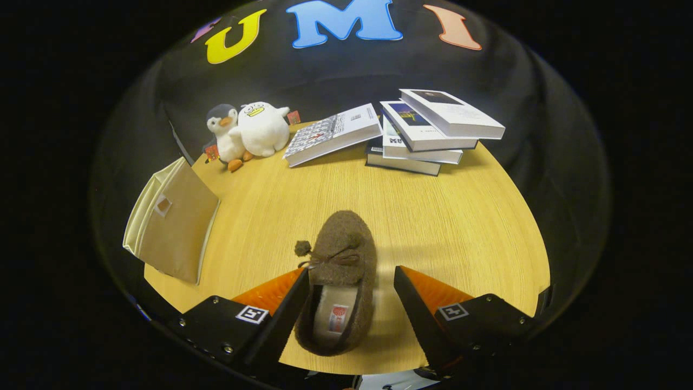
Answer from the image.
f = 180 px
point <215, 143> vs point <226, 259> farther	point <215, 143>
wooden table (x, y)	<444, 227>
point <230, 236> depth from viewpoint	31.7 centimeters
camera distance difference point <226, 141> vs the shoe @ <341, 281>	22.9 centimeters
